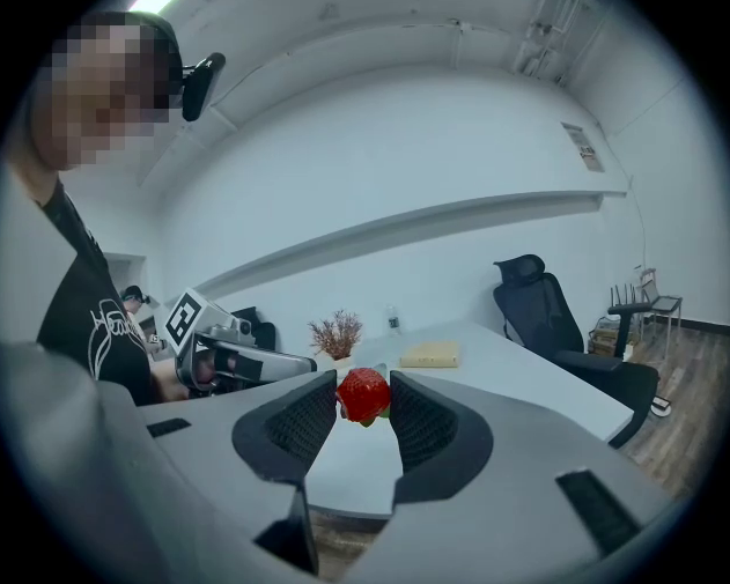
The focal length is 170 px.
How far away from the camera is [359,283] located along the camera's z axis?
3.834 ft

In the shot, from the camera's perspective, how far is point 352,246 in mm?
1166

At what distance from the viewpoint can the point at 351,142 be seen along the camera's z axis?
3.254ft

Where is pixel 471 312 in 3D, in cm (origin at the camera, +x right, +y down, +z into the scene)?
(70.4, 13.9, 105.1)

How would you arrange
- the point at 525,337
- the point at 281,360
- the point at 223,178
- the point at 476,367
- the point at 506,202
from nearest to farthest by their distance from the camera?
the point at 281,360 < the point at 476,367 < the point at 525,337 < the point at 506,202 < the point at 223,178

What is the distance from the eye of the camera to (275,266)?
1273 millimetres

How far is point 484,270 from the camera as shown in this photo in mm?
1026

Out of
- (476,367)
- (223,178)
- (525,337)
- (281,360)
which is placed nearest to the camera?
(281,360)

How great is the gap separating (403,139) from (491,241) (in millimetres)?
906

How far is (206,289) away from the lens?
4.720 feet

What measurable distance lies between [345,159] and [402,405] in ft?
4.384

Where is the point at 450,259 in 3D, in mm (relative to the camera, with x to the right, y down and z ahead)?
(557, -210, 1062)

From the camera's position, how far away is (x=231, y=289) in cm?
136.8

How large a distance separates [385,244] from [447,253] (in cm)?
40.8

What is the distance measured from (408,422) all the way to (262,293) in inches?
59.14

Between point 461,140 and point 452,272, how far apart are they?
3.016 ft

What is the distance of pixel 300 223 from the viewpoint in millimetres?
1075

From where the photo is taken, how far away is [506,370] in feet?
1.346

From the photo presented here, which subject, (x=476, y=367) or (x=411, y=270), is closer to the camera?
(x=476, y=367)

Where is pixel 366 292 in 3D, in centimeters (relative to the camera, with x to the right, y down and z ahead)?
(0.8, 0.0, 116.3)

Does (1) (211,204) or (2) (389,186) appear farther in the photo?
(1) (211,204)

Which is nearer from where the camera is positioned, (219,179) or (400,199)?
(400,199)

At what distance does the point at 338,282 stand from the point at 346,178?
0.697m
